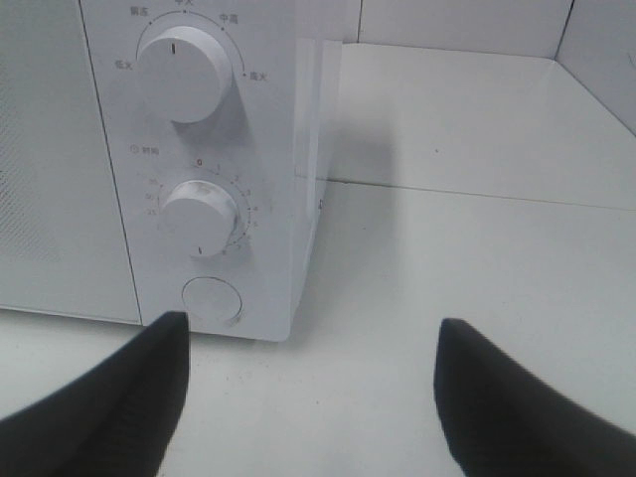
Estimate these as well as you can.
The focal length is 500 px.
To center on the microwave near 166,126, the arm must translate left.
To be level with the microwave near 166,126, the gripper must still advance 13.6 cm.
